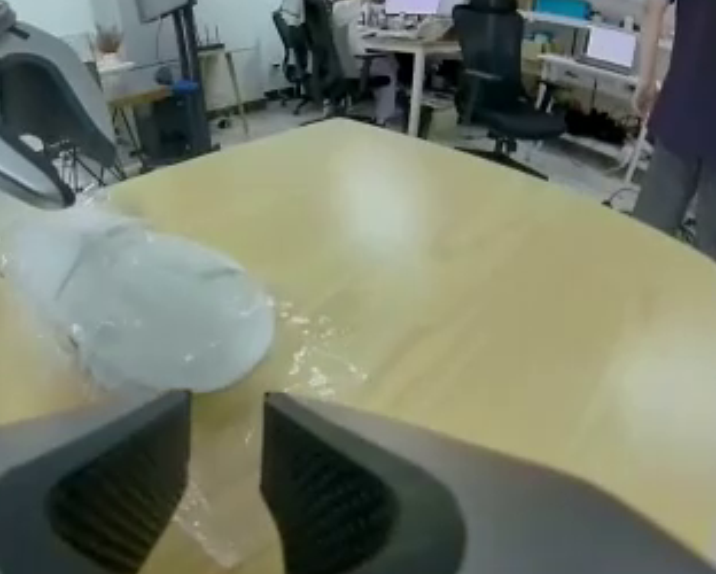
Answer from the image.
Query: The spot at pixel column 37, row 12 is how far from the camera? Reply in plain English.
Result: Roughly 129 cm from the viewpoint.
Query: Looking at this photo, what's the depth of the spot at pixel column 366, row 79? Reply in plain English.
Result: About 222 cm.
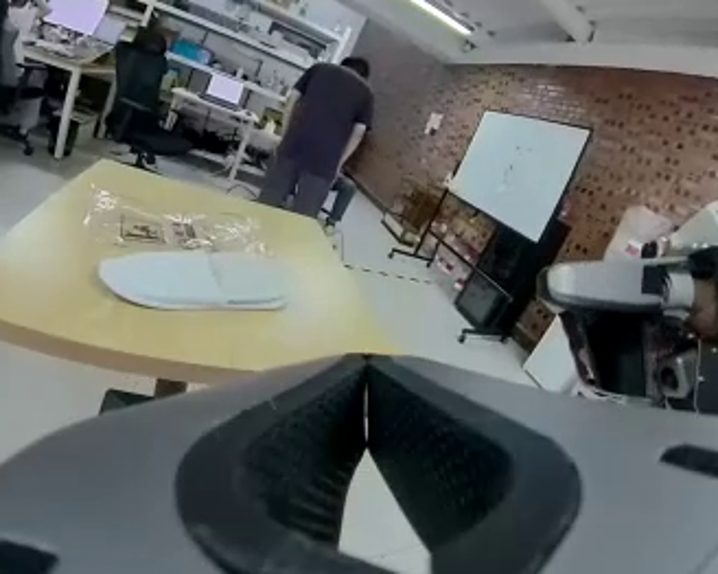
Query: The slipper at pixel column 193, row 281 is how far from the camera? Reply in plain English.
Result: Roughly 45 cm from the viewpoint.
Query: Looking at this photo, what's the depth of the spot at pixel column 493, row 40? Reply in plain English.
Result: About 319 cm.
